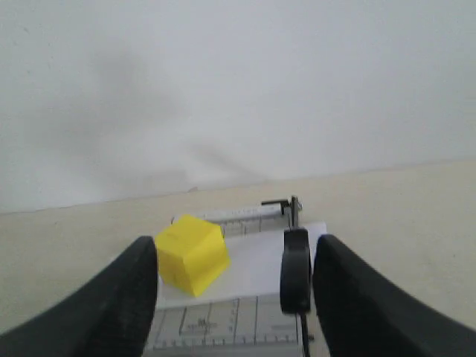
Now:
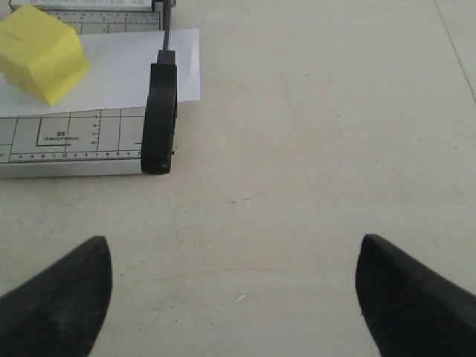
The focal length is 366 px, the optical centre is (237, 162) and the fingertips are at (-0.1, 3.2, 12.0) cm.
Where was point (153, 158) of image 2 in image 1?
[292, 296]
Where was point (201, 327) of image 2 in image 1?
out of view
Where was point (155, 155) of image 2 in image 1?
[294, 295]
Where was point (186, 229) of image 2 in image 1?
out of view
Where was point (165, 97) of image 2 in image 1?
[299, 255]
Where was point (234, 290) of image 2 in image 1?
out of view
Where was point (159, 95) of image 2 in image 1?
[293, 254]
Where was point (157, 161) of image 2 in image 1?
[296, 299]
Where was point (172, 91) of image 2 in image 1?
[305, 250]
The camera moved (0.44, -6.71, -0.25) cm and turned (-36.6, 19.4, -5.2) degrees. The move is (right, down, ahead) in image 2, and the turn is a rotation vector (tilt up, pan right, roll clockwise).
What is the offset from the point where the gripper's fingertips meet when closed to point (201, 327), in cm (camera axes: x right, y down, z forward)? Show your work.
Match in image 1: out of view, so can't triangulate
Estimated depth ≈ 33.8 cm
Right of the camera = (x - centre x) * depth / focal length = (201 - 237) * 33.8 / 366 = -3.3 cm
Down from the camera = (y - centre y) * depth / focal length = (327 - 162) * 33.8 / 366 = 15.2 cm
Offset = (right, down, depth) - fingertips = (-3.3, 15.2, 33.8) - (-0.1, 3.2, 12.0) = (-3.2, 12.0, 21.8) cm
Between the fingers? no
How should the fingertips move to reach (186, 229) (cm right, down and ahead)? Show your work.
Match in image 1: out of view, so can't triangulate
Estimated depth ≈ 37.7 cm
Right of the camera = (x - centre x) * depth / focal length = (186 - 237) * 37.7 / 366 = -5.3 cm
Down from the camera = (y - centre y) * depth / focal length = (229 - 162) * 37.7 / 366 = 6.9 cm
Offset = (right, down, depth) - fingertips = (-5.3, 6.9, 37.7) - (-0.1, 3.2, 12.0) = (-5.2, 3.7, 25.7) cm
Between the fingers? no
